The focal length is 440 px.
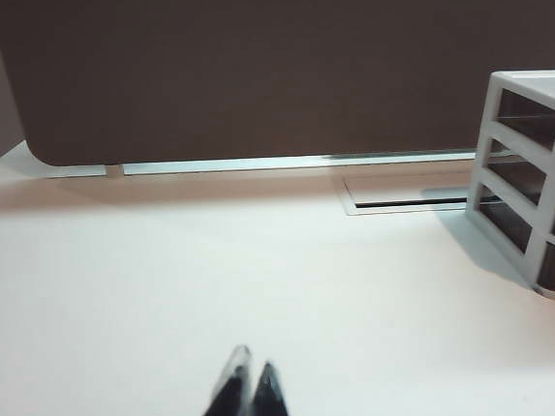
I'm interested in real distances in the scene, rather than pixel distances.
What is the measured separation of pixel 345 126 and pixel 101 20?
0.317 metres

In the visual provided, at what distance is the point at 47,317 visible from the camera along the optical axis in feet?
1.195

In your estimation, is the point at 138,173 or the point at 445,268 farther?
the point at 138,173

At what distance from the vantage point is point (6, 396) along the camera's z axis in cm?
29.5

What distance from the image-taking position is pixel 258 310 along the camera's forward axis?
1.191 feet

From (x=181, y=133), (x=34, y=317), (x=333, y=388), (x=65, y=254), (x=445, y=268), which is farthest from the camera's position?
(x=181, y=133)

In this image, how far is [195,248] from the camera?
1.487ft

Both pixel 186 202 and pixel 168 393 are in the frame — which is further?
pixel 186 202

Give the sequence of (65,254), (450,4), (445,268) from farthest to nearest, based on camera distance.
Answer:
(450,4)
(65,254)
(445,268)

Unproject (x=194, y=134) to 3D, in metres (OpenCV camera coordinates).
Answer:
(-0.110, -0.096, 0.584)

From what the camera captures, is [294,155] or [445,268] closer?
[445,268]

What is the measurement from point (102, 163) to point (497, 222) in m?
0.490

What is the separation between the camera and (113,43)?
1.700 feet

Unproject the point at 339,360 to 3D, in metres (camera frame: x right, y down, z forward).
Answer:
(0.044, 0.108, 0.310)

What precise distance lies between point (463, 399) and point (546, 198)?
0.576 feet

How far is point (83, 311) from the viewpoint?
0.370 m

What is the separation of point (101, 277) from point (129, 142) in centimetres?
23.0

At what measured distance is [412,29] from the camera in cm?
52.4

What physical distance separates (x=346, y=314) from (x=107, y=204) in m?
0.341

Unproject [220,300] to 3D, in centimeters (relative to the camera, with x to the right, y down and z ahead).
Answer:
(-4.8, 7.8, 37.5)

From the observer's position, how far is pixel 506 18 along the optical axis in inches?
20.54

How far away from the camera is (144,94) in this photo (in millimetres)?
552

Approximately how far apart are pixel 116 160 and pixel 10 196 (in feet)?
0.452
